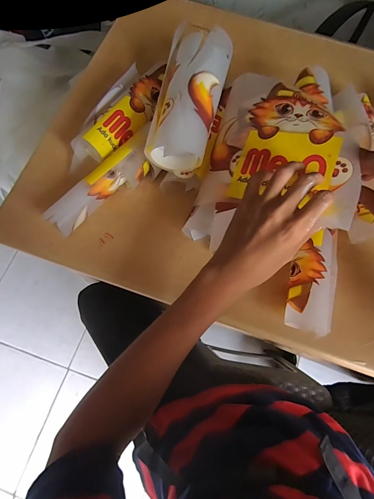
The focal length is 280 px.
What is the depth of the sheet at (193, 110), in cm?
39.2
